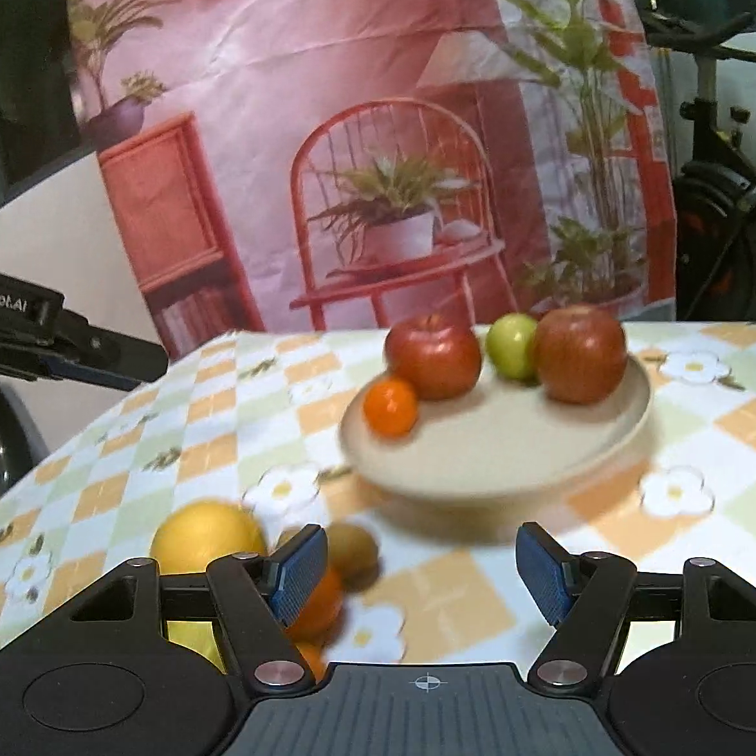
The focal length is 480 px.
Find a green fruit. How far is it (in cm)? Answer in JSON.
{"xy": [509, 337], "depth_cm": 32.4}
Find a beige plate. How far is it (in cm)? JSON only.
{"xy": [492, 444], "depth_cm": 28.4}
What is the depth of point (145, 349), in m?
0.19
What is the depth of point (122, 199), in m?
0.70
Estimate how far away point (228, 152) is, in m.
0.73
